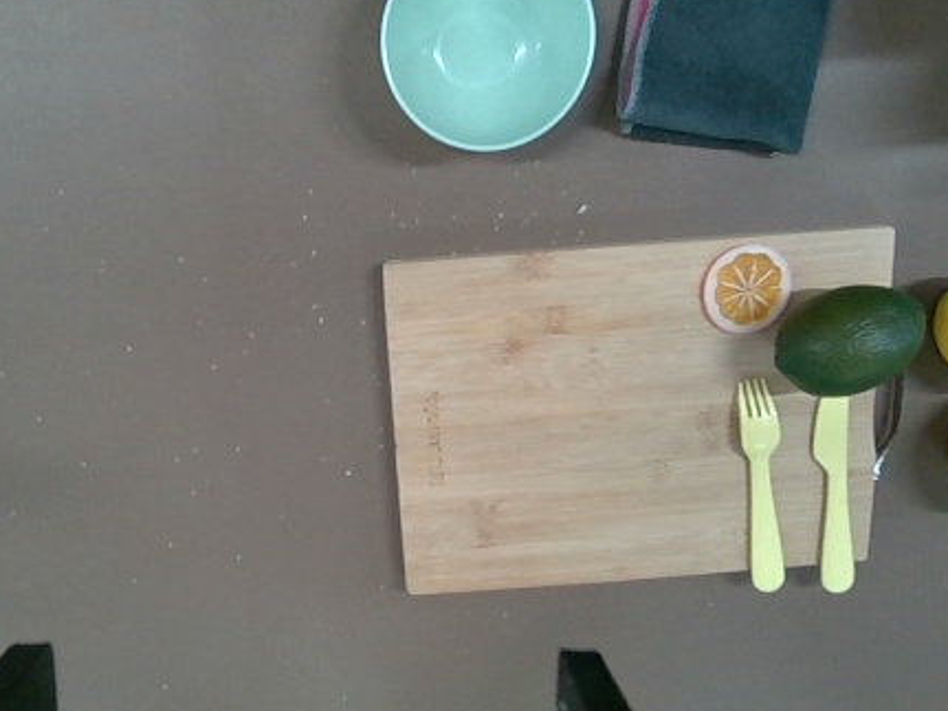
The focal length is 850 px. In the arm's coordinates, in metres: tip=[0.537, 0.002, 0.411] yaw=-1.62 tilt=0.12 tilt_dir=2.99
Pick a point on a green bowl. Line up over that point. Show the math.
Green bowl: pixel (489, 14)
Spot straight below the gripper: (355, 304)
Gap right in the image ~ 0.082 m
Gap up in the image ~ 0.178 m
Image right, in the arm's axes = (cos(yaw), sin(yaw)) = (cos(-1.62), sin(-1.62)) = (-0.049, -0.999)
Image up, in the arm's axes = (-sin(yaw), cos(yaw)) = (0.999, -0.049)
Move = gap right * image right + gap up * image up = 0.082 * (-0.049, -0.999) + 0.178 * (0.999, -0.049) = (0.174, -0.091) m
Target = tip + move = (0.537, 0.002) + (0.174, -0.091) = (0.711, -0.089) m
Length of the move = sqrt(0.174**2 + (-0.091)**2) = 0.196 m
Lined up before the move (within 0.02 m)? 0.196 >= 0.02, so no
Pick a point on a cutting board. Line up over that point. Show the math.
Cutting board: pixel (564, 379)
Spot straight below the gripper: (355, 304)
Gap right in the image ~ 0.138 m
Gap up in the image ~ -0.048 m
Image right, in the arm's axes = (cos(yaw), sin(yaw)) = (cos(-1.62), sin(-1.62)) = (-0.049, -0.999)
Image up, in the arm's axes = (-sin(yaw), cos(yaw)) = (0.999, -0.049)
Move = gap right * image right + gap up * image up = 0.138 * (-0.049, -0.999) + (-0.048) * (0.999, -0.049) = (-0.055, -0.136) m
Target = tip + move = (0.537, 0.002) + (-0.055, -0.136) = (0.482, -0.134) m
Length of the move = sqrt((-0.055)**2 + (-0.136)**2) = 0.147 m
Lined up before the move (within 0.02 m)? 0.147 >= 0.02, so no
